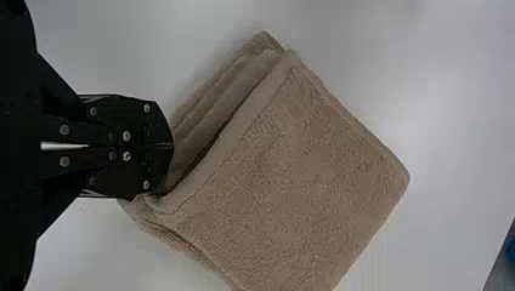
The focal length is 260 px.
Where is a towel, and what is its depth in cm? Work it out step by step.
Position in the image: (292, 176)
Endpoints: (177, 109), (363, 248)
Apparent size = sqrt((363 - 177)**2 + (248 - 109)**2) = 232 px
True size ~ 22.7 cm
Distance from the camera = focal length * true size / apparent size = 260 * 22.7 / 232 = 25.4 cm
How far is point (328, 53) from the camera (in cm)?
28.3
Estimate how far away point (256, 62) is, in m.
0.239
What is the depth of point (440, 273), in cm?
30.8
